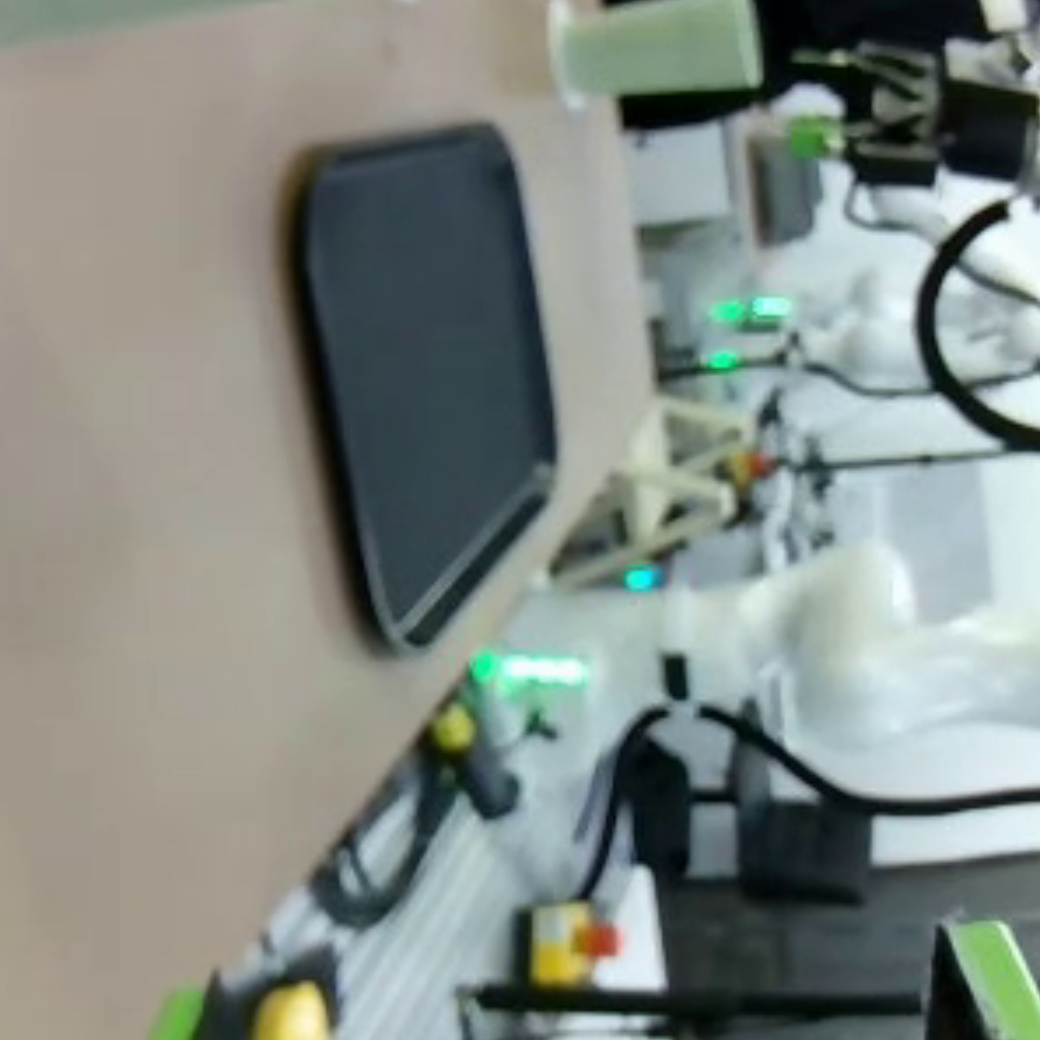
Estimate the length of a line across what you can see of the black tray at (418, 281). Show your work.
Physical span ≈ 25.9 cm
Edge pixels: (395, 142), (466, 595)
Span in the image = √((466 - 395)² + (595 - 142)²) = 459 px
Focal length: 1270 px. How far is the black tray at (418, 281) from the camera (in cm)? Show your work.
Depth = focal length · physical span / span in the image = 1270 · 25.9 / 459 = 71.7 cm
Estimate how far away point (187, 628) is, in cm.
49.2
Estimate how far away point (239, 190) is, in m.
0.540
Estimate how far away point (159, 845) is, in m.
0.463
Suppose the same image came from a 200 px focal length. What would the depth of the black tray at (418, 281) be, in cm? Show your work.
Depth = focal length · physical span / span in the image = 200 · 25.9 / 459 = 11.3 cm
